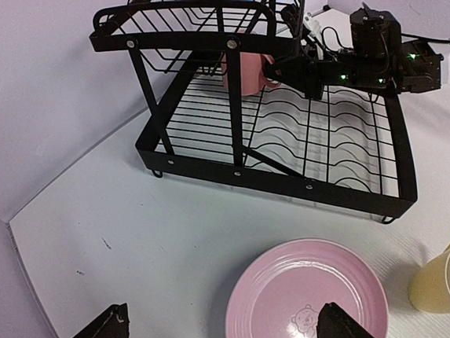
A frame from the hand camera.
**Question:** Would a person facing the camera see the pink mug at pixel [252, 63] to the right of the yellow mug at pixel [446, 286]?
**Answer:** yes

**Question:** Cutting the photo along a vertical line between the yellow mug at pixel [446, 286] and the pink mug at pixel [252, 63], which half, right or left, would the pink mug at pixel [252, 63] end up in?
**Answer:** left

